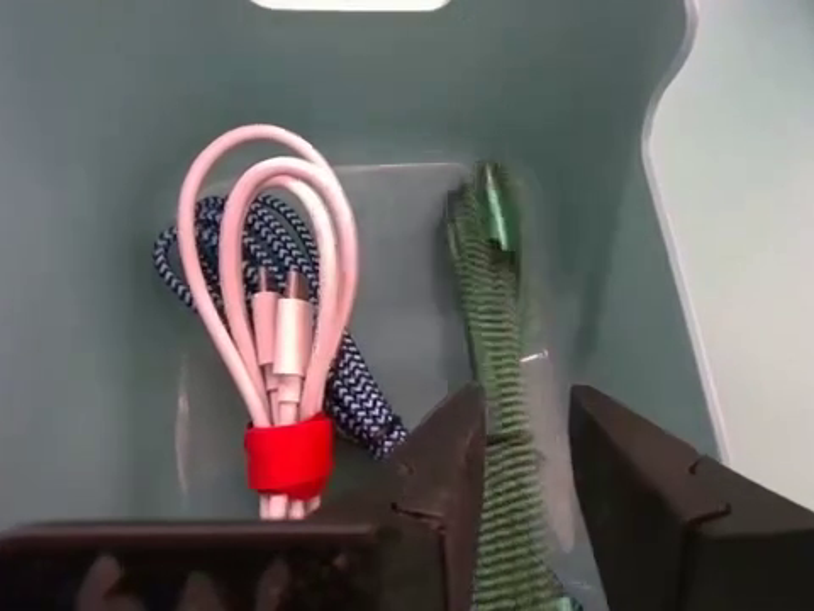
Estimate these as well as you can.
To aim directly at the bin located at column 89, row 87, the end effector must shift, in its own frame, up.
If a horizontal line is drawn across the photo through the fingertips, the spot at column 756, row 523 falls below it.
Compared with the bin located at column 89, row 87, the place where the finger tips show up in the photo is lower.
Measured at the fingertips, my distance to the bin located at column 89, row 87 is 12.1 cm.
